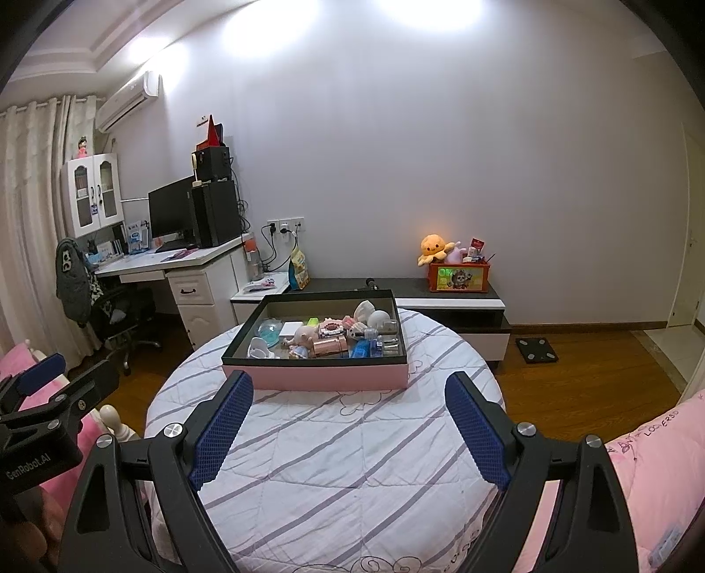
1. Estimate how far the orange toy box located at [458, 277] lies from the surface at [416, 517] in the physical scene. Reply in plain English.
The distance of the surface at [416, 517] from the orange toy box located at [458, 277] is about 129.4 centimeters.
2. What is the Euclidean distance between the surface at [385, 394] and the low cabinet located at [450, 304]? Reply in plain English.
The direct distance between the surface at [385, 394] and the low cabinet located at [450, 304] works out to 99.3 centimeters.
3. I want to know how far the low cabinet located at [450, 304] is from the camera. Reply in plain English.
In camera coordinates, the low cabinet located at [450, 304] has a depth of 125.3 centimeters.
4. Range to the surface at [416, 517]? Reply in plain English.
The z-distance from the camera to the surface at [416, 517] is 19.8 centimeters.
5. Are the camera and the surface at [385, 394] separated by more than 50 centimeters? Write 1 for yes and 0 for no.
0
